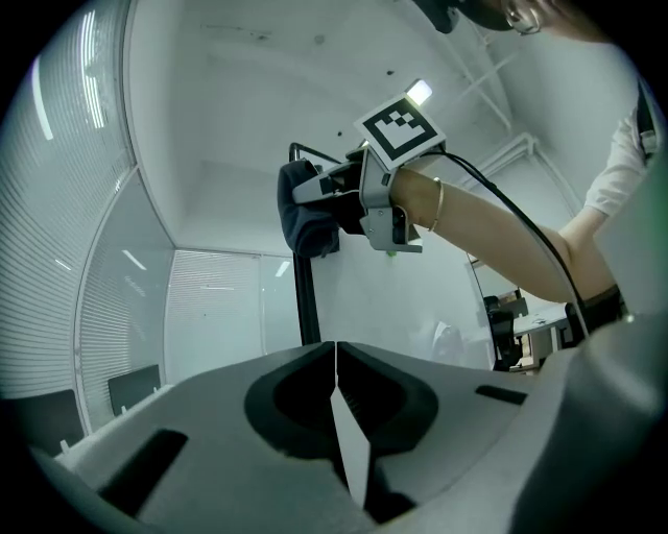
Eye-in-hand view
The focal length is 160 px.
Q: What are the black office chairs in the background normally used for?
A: Sitting on
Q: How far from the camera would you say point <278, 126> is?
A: approx. 163.2 centimetres
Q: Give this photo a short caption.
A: Hand-worn gripper holding dark fabric
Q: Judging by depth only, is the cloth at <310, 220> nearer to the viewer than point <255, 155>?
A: yes
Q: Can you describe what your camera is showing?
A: Beyond your closed gripper jaws, a person's arm with a bracelet wears a gripper device bearing a black-and-white marker and holding a dark bundle of fabric, in a white office with glass partitions and blinds.
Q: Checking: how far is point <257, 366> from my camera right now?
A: approx. 7.0 centimetres
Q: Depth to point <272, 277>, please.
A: approx. 205.8 centimetres
